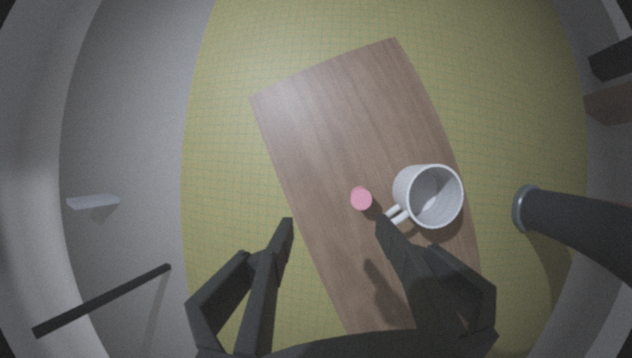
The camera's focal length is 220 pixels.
Measured from the camera, the cylinder at pixel (361, 198) is 28.2 centimetres away.
Along the camera's viewing axis, the mug at pixel (427, 195) is 30.9 centimetres out.
The surface at (175, 15) lies at roughly 117.2 centimetres from the camera.
